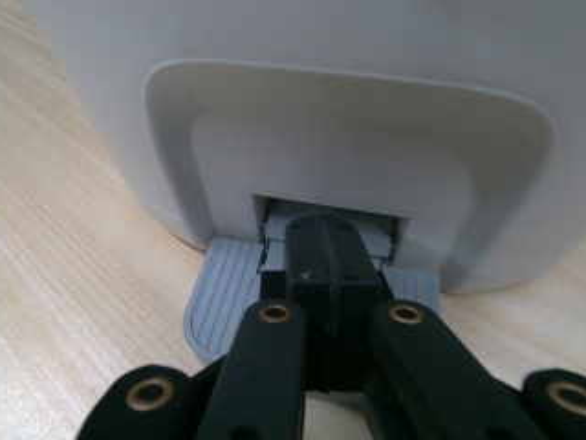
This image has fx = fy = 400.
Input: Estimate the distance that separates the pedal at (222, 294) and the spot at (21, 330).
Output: 7.0 cm
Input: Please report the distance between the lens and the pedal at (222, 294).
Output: 9.3 cm
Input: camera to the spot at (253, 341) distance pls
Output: 6.2 cm
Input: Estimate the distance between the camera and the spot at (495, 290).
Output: 12.4 cm
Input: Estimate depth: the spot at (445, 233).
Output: 10.2 cm
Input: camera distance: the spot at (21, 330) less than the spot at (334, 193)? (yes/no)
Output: no
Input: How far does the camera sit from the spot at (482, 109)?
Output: 6.4 cm
